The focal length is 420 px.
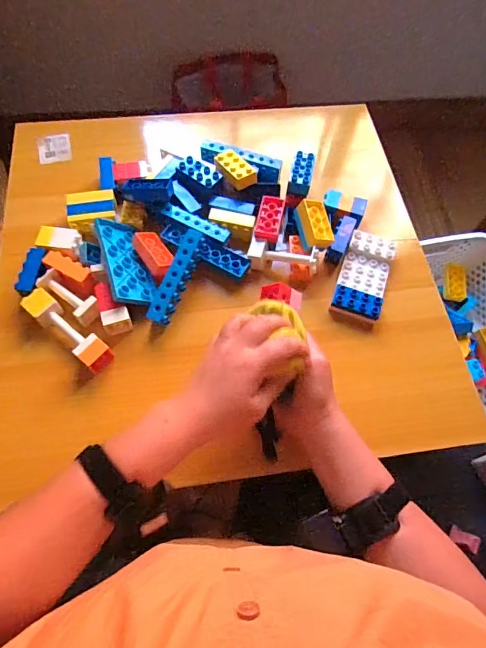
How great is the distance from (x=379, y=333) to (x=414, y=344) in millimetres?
45

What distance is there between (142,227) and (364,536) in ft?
1.53

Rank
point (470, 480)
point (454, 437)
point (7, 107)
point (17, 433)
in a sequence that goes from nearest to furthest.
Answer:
point (17, 433) → point (454, 437) → point (470, 480) → point (7, 107)

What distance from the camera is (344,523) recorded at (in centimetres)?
39.7

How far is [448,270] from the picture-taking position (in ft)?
2.50

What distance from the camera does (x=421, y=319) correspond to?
0.55 metres

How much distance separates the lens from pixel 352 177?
1523mm

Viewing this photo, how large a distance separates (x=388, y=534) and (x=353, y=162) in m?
1.38

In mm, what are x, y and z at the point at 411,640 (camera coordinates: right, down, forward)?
(83, 156, 206)

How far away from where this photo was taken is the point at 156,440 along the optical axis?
1.170 feet

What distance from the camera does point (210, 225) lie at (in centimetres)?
57.3

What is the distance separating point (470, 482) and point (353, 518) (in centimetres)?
37.5

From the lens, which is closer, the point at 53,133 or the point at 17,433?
the point at 17,433

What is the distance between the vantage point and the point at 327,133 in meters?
1.57

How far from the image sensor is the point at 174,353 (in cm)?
53.6

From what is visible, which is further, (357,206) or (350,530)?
(357,206)

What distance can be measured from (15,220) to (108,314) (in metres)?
0.22

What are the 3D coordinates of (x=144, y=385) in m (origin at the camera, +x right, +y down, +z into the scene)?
(-0.122, 0.077, 0.516)

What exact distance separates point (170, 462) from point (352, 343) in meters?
0.31

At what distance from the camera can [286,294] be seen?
0.48 m

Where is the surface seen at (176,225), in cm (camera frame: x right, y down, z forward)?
(-9.2, -13.6, 57.6)

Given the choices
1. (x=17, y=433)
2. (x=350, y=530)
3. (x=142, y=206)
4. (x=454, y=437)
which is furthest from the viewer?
(x=142, y=206)

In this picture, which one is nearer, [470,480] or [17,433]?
[17,433]
